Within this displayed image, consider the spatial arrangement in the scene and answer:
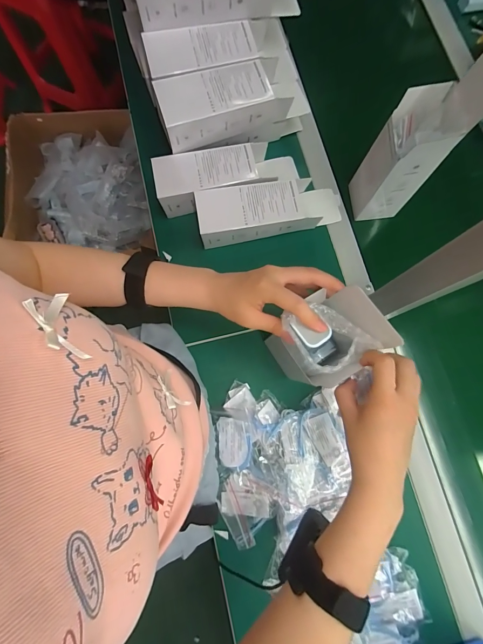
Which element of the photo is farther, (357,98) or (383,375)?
(357,98)

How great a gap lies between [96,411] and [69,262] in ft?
0.693

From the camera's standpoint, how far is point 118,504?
0.619 ft

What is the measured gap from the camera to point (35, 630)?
13.4cm

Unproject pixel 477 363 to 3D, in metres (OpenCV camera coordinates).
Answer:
(0.626, 0.108, 0.852)

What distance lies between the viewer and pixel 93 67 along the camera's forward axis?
1333mm

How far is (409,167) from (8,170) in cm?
125.4

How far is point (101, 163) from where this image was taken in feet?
3.746

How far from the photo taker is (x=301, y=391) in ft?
1.655

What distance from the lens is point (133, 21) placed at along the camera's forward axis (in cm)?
55.7

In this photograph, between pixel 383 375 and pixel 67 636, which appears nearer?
pixel 67 636

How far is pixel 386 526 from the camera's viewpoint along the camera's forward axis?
0.922 feet

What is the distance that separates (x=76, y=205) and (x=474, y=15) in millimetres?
1200

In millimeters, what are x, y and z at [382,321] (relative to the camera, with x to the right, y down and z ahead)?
(123, -1, 278)

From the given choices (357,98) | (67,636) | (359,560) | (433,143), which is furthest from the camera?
(357,98)

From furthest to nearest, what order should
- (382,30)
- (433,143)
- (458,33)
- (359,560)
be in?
(382,30) > (458,33) > (433,143) > (359,560)

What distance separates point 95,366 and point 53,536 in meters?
0.087

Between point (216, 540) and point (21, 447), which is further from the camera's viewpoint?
point (216, 540)

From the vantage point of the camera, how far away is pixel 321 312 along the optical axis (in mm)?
306

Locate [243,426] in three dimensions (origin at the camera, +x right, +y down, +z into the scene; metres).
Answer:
(0.002, 0.150, 0.462)

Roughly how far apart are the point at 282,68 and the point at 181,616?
840mm

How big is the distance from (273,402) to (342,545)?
223 mm

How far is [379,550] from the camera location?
0.280m
